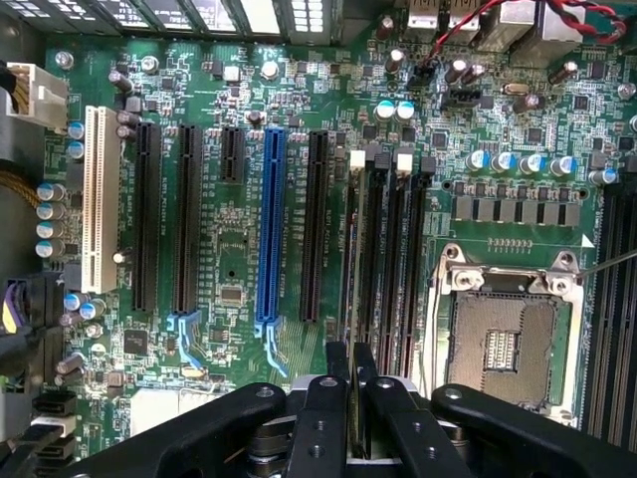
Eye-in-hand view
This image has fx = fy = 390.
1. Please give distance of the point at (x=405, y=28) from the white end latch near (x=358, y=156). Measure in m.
My estimate is 0.064 m.
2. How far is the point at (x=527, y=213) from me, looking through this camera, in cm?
Roughly 18.4 cm.
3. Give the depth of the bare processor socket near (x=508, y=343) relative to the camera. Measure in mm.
Its depth is about 192 mm.
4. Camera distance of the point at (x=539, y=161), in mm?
About 181 mm from the camera.
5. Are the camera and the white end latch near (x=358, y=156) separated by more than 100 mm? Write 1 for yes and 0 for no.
1
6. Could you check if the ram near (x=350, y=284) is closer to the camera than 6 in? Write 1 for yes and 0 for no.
0
